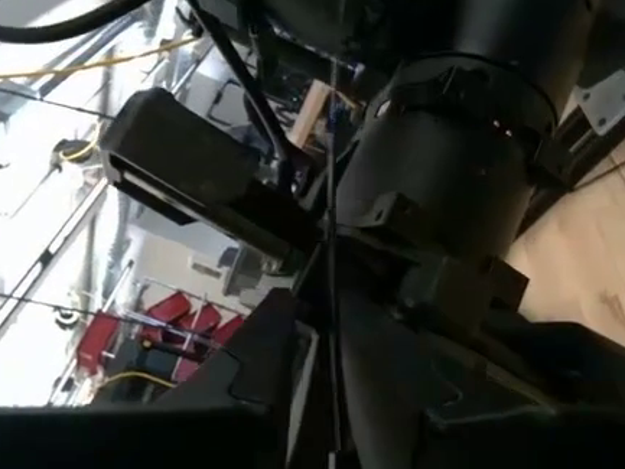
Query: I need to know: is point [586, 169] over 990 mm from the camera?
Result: no
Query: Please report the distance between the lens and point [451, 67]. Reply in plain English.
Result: 134 mm from the camera.
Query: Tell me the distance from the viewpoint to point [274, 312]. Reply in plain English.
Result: Close to 88 mm.
